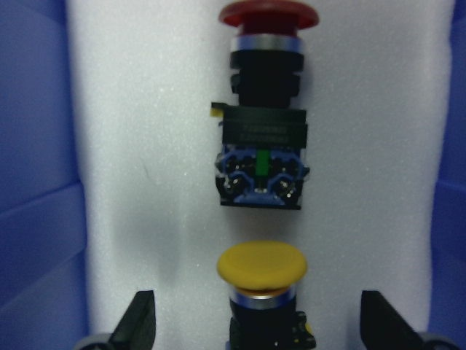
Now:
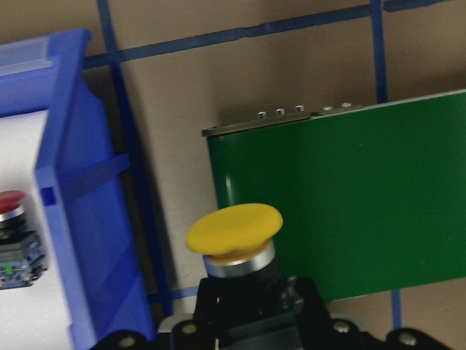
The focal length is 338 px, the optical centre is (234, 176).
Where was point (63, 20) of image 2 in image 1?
out of view
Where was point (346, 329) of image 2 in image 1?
on the gripper
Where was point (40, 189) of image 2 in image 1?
out of view
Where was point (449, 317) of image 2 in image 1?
out of view
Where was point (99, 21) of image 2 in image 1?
out of view
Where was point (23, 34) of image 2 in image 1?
out of view
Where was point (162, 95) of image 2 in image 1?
out of view
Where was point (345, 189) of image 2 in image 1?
out of view
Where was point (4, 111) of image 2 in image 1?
out of view
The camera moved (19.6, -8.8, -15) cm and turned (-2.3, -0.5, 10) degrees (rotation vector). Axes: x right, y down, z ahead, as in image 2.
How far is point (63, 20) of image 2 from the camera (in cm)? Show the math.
Match in image 1: out of view, so can't triangulate
Depth ≈ 29.7 cm
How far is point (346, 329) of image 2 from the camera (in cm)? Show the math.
Match in image 1: it moves with the camera, so can't triangulate
Depth ≈ 11.0 cm
